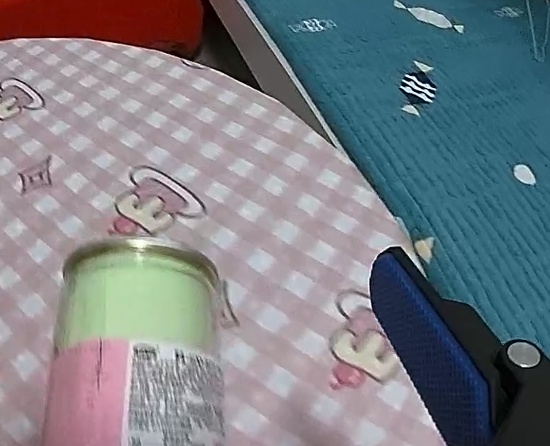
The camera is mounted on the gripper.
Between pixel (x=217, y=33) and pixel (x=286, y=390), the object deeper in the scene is pixel (x=217, y=33).
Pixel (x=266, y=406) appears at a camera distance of 21.4 cm.
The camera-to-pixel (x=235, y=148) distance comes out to 30.9 cm.
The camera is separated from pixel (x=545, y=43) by 95.9 cm.
